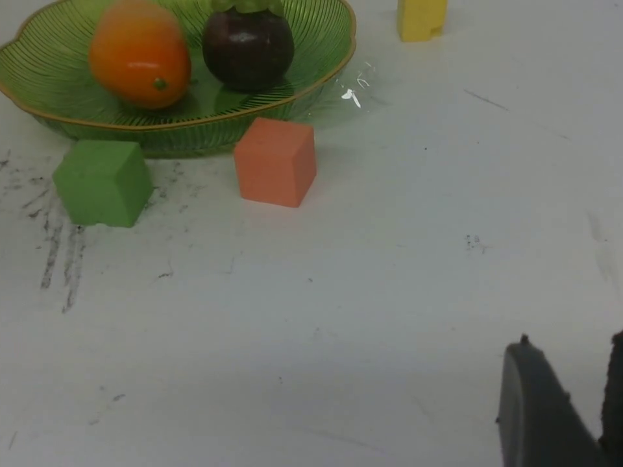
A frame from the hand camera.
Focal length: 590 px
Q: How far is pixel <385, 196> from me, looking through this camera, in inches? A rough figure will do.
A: 14 inches
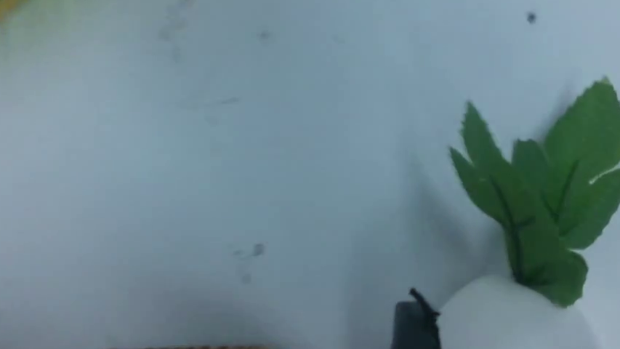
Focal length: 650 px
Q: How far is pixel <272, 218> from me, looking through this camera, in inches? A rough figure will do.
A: 9 inches
